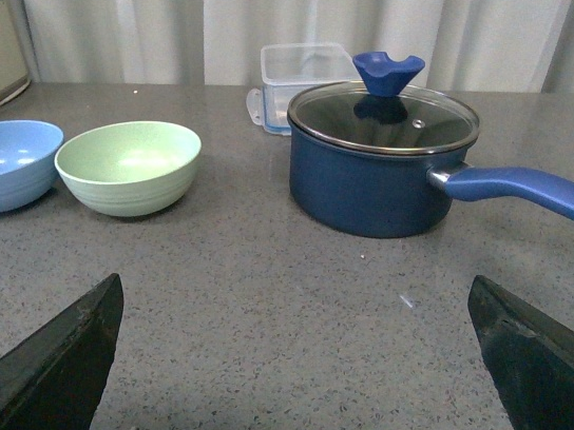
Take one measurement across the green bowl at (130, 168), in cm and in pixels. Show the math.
Actual size ≈ 12.2 cm
Opposite edges: (57, 169), (196, 169)
Apparent size = 196 - 57 = 139 px
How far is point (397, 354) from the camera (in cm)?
26.1
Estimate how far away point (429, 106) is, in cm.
37.7
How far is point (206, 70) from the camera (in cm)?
73.8
